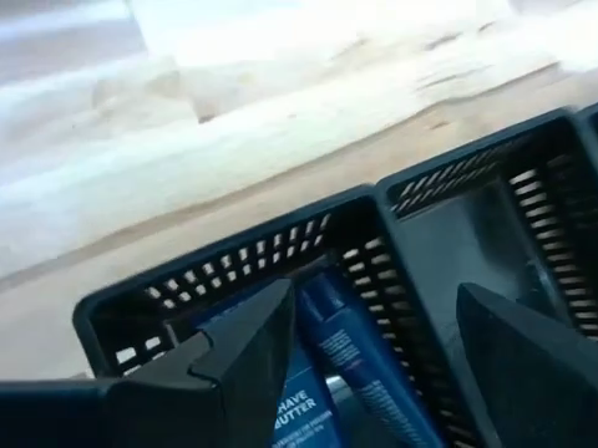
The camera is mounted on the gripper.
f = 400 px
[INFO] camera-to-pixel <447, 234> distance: 219 millimetres
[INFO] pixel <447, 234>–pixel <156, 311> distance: 152 millimetres
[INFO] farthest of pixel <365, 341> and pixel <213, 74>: pixel <213, 74>
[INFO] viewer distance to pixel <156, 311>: 168 millimetres
